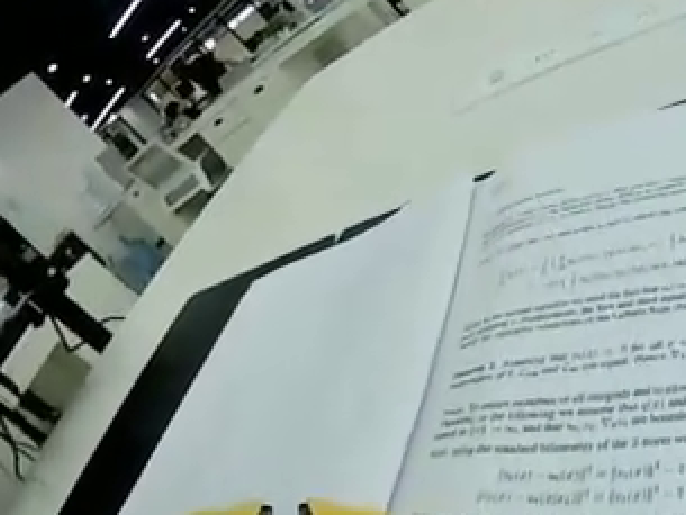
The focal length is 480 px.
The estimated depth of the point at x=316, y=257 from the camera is 29.7cm.
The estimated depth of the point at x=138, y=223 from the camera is 383.9cm.
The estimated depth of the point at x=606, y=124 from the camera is 18.4cm.
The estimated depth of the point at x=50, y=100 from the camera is 406.8cm.
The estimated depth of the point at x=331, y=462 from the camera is 15.2cm.
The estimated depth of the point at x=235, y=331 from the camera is 29.7cm.
